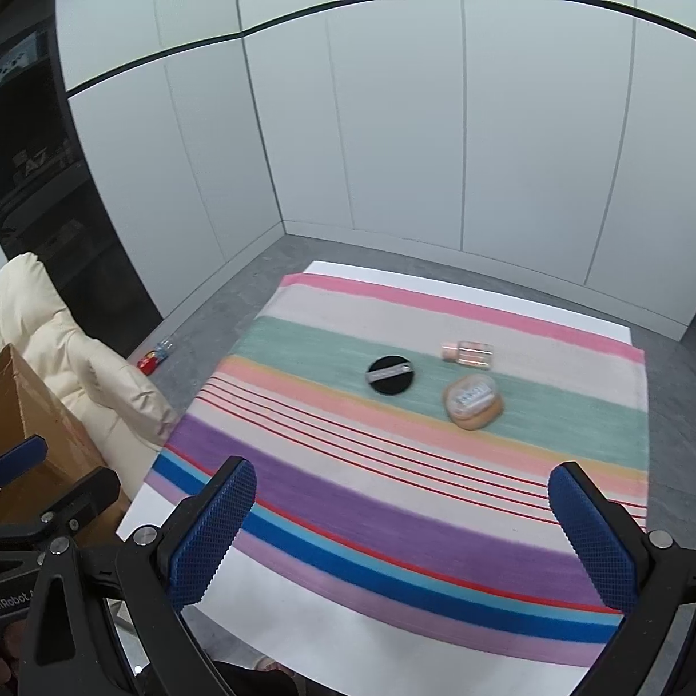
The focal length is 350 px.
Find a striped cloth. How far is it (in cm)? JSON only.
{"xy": [419, 523], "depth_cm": 31.0}
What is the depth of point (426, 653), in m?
0.23
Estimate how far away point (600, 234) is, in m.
0.93
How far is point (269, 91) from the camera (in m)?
1.03
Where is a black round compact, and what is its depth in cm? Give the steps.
Pixel: (390, 375)
Opposite edges: (365, 375), (413, 375)
Apparent span = 413 - 365 = 48 px
True span ≈ 5.6 cm
Depth = focal length * true span / apparent span = 350 * 5.6 / 48 = 40.8 cm
